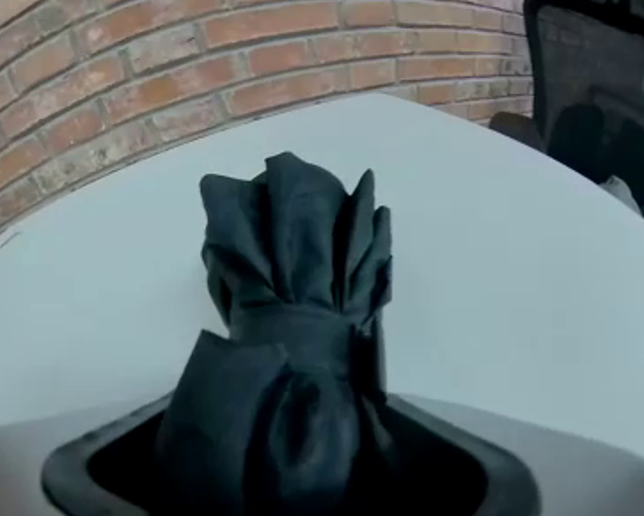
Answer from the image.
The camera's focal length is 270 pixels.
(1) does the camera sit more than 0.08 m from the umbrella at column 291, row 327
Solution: Yes.
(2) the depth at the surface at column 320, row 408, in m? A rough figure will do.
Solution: I'd estimate 0.09 m.
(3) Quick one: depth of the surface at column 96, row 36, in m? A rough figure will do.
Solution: Approximately 0.24 m.
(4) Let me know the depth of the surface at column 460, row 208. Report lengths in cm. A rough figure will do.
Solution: Its depth is about 21 cm.
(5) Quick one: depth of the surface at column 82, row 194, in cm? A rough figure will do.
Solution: Estimated at 33 cm.
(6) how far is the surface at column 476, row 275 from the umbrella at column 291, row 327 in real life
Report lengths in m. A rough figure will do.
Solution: It's about 0.13 m.
